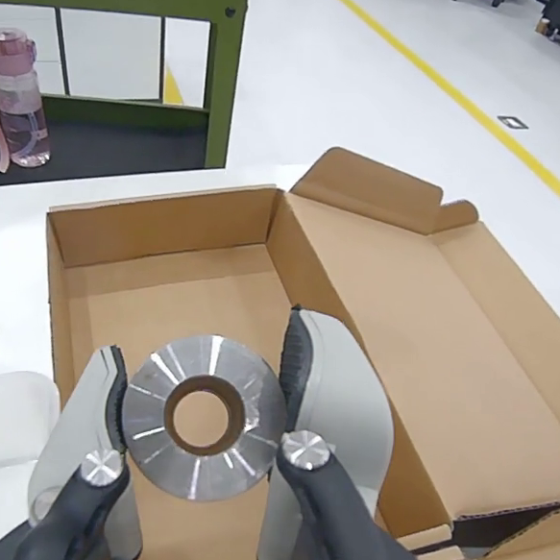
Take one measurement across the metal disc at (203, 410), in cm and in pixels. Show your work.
Actual size ≈ 4.1 cm
Edges: (203, 335), (203, 499)
Apparent size = 499 - 335 = 164 px
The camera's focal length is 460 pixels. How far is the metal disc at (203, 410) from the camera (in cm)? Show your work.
Depth = focal length * actual size / apparent size = 460 * 4.1 / 164 = 11.5 cm
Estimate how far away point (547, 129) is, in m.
2.017
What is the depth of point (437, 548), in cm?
24.9
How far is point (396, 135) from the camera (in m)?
1.815
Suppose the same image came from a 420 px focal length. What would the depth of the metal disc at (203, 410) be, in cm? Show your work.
Depth = focal length * actual size / apparent size = 420 * 4.1 / 164 = 10.5 cm
